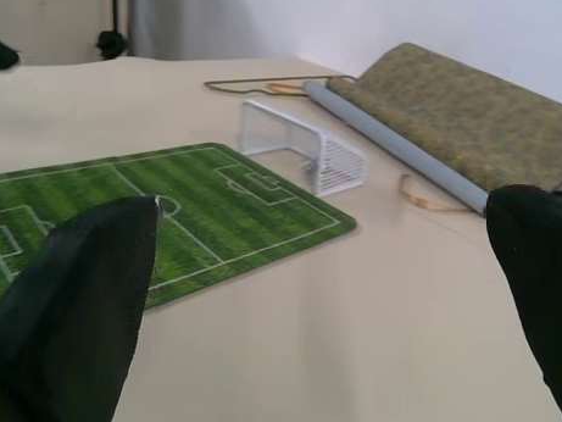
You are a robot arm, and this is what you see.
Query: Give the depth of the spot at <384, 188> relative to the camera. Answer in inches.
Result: 17.1 in
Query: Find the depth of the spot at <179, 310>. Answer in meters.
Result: 0.255 m
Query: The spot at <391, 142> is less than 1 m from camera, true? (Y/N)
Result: Y
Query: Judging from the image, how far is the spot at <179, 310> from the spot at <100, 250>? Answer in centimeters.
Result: 18.8 cm
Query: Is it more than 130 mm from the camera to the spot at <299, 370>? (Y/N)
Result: Y
